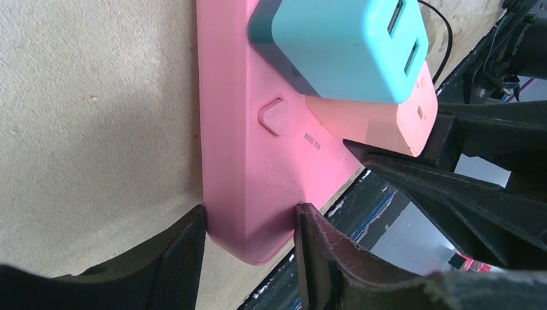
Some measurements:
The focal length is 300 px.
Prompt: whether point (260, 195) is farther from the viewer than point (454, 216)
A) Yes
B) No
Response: B

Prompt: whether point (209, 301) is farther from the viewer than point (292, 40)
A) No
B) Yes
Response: B

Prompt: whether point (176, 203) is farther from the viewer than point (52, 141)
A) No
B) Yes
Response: B

